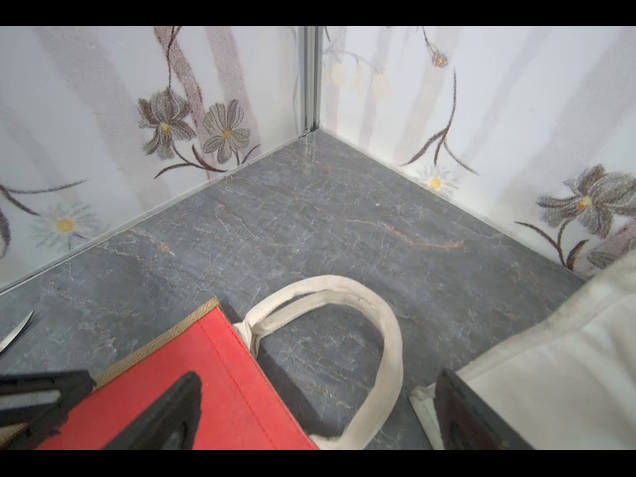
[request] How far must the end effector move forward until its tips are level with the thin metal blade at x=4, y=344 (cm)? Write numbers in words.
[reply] fourteen centimetres
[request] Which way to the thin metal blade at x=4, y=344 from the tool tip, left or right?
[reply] left
